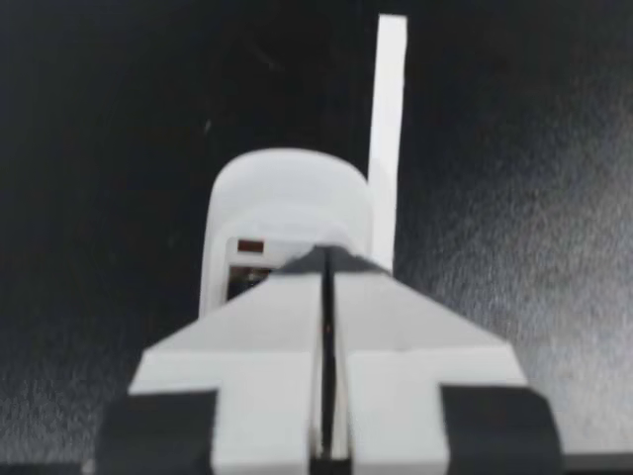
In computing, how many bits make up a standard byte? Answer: A standard byte is made up of eight bits.
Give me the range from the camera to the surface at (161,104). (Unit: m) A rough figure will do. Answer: 0.19
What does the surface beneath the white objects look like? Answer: It is a dark, nearly black surface with a speckled sheen where light reflects off it.
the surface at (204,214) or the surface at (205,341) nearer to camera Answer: surface at (205,341)
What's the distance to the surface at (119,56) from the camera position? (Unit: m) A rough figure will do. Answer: 0.19
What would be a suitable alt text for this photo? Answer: A robot gripper reaches over a rounded white object beside a thin white strip on a dark surface.
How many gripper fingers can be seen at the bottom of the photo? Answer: There are two gripper fingers.
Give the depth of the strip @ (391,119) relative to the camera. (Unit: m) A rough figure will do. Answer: 0.19
